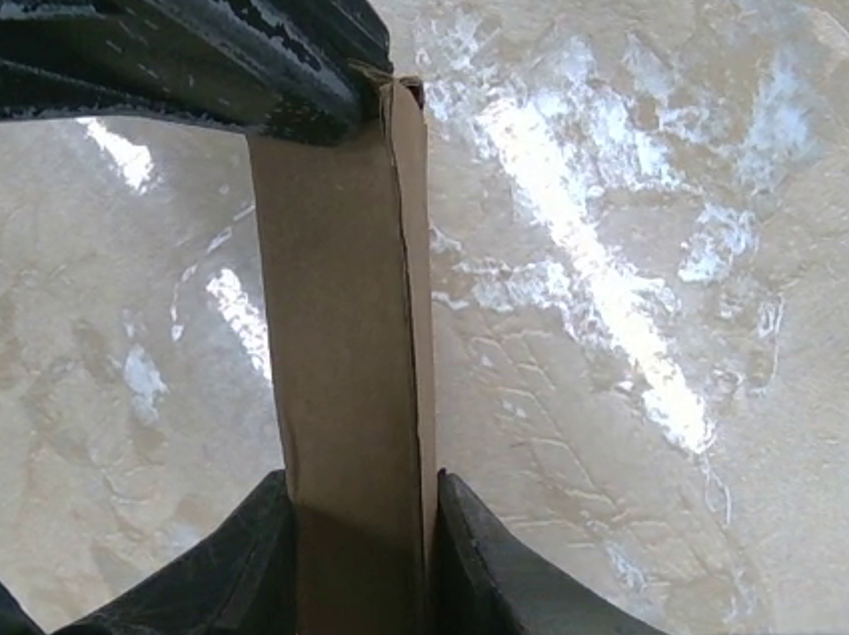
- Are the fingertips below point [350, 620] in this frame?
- No.
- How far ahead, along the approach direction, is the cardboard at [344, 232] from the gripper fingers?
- 0.3 in.
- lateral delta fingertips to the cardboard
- Left: 0.1 in.
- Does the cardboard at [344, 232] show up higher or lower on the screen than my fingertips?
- Higher.
